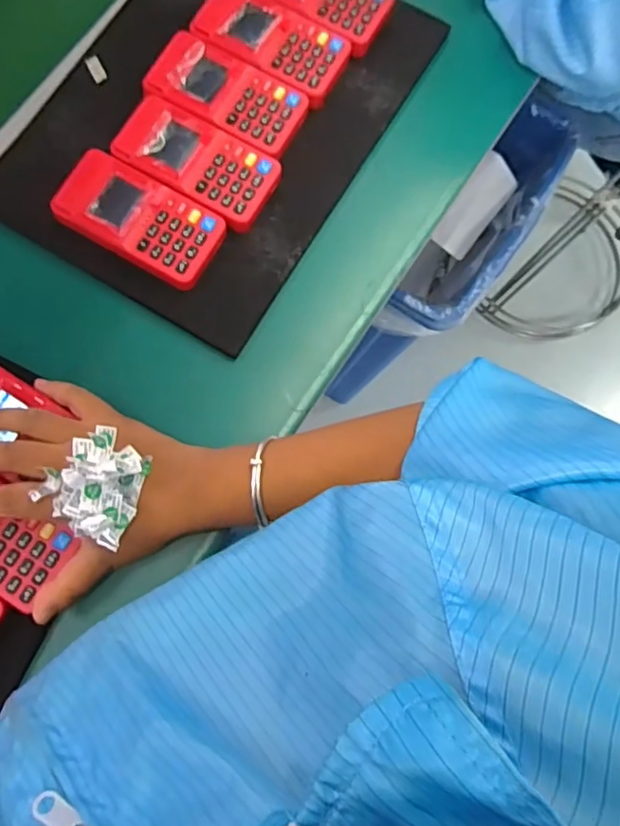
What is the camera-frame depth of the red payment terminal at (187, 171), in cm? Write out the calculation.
Edges: (130, 116), (265, 201)
True span across the line of sight ~ 12.3 cm
Apparent span = sqrt((265 - 130)**2 + (201 - 116)**2) = 160 px
Focal length ~ 580 px
Distance from the camera = focal length * true span / apparent span = 580 * 12.3 / 160 = 44.6 cm
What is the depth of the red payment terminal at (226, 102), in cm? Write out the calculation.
Edges: (158, 55), (298, 128)
True span across the line of sight ~ 12.4 cm
Apparent span = sqrt((298 - 158)**2 + (128 - 55)**2) = 158 px
Distance from the camera = focal length * true span / apparent span = 580 * 12.4 / 158 = 45.5 cm
